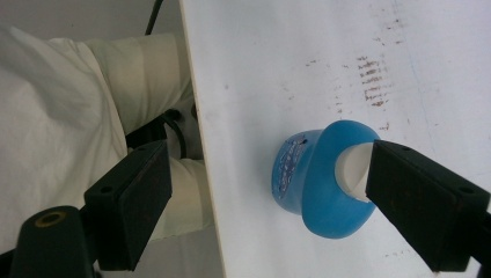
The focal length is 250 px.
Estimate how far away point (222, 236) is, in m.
0.32
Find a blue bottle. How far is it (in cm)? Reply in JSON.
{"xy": [309, 195], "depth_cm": 17.5}
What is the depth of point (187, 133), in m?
1.00
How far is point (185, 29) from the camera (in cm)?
34.6
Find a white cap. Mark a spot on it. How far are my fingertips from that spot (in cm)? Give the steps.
Where the fingertips would meet: at (264, 153), depth: about 11.2 cm
White cap: at (354, 156), depth: about 13.4 cm
Forward = object depth - fingertip depth = 13.4 - 11.2 = 2.2 cm
Right of the fingertips: about 5.0 cm
Down from the fingertips: about 0.3 cm
Total distance = sqrt(forward^2 + right^2 + down^2) = sqrt(2.2^2 + 5.0^2 + 0.3^2) = 5.5 cm
